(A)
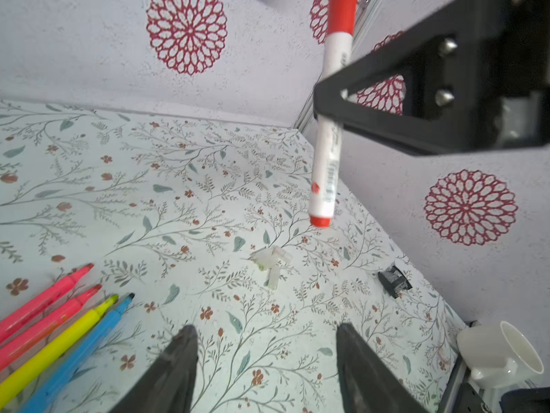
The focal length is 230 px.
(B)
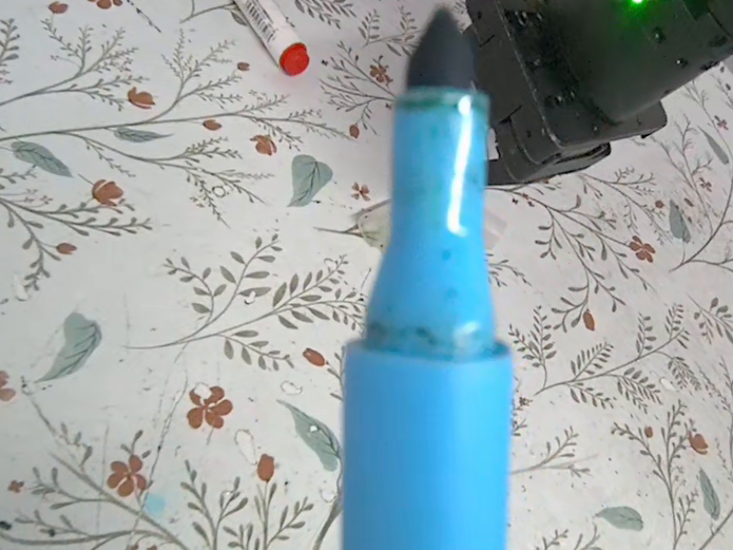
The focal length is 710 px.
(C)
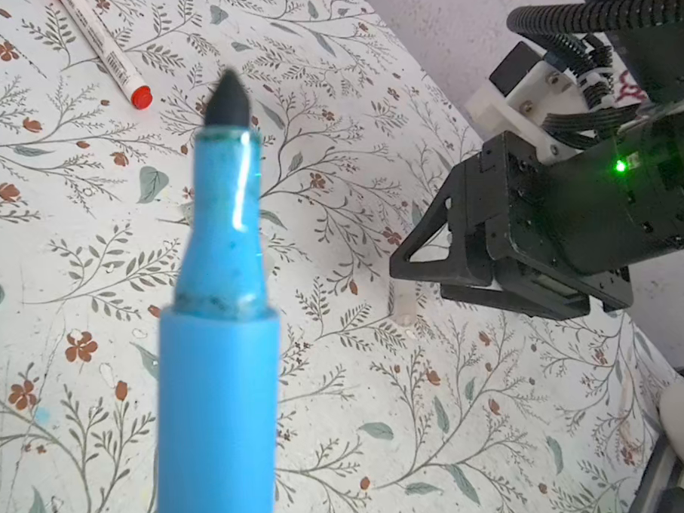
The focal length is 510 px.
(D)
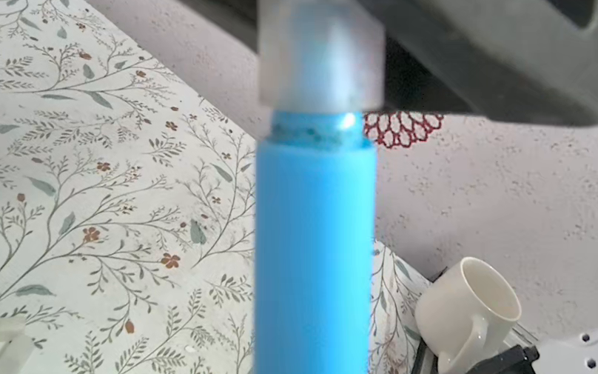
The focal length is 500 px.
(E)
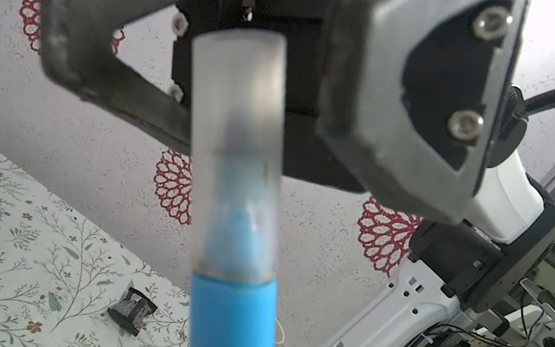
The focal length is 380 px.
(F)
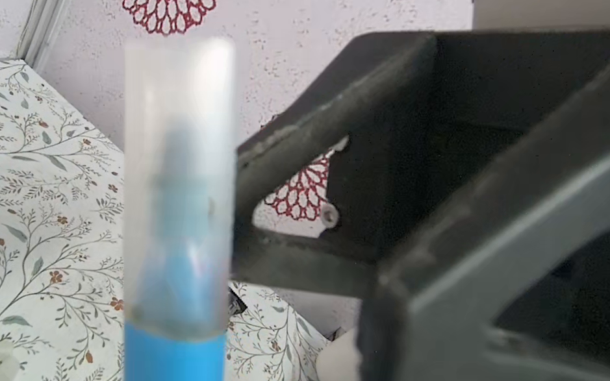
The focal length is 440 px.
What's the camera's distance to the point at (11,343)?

Approx. 325 millimetres.

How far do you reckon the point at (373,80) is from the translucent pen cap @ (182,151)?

Approx. 67 millimetres.

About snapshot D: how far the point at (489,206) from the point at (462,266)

Approx. 138 millimetres.

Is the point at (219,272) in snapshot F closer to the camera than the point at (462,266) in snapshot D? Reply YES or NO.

YES.

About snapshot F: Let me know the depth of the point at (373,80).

Approx. 110 millimetres.

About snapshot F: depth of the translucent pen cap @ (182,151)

Approx. 54 millimetres.

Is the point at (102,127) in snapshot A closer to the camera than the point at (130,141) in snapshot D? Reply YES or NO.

YES.

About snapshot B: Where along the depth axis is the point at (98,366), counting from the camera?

Approx. 255 millimetres.

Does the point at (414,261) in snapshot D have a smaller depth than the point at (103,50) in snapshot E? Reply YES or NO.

NO.

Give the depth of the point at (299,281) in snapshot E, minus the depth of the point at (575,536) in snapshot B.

476 millimetres.

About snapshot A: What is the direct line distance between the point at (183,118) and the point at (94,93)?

Approx. 175 millimetres.

